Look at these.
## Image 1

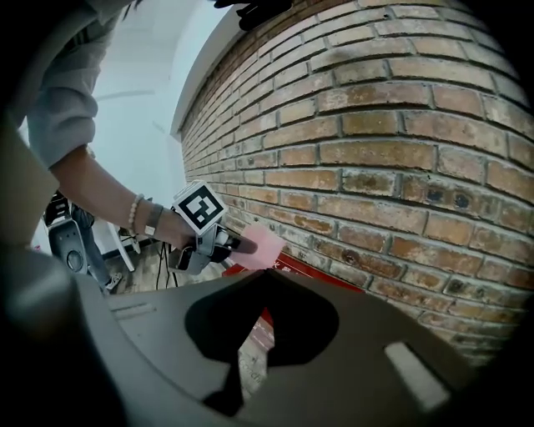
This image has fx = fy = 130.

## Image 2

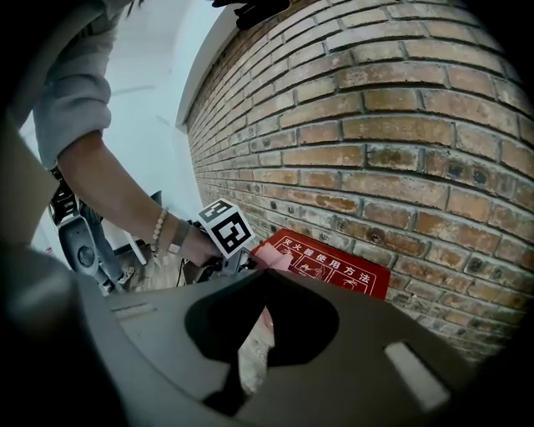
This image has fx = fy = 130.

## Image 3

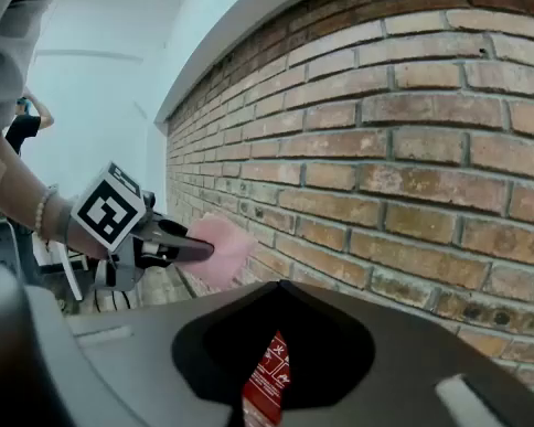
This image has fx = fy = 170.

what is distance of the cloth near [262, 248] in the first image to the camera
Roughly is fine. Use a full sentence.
The cloth near [262, 248] in the first image sits 0.29 m from the camera.
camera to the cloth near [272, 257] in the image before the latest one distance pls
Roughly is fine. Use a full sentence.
The depth of the cloth near [272, 257] in the image before the latest one is 0.31 m.
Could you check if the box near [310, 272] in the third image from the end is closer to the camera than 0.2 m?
nope
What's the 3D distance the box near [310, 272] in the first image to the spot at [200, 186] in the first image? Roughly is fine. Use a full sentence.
The real-world distance between the box near [310, 272] in the first image and the spot at [200, 186] in the first image is approximately 0.34 m.
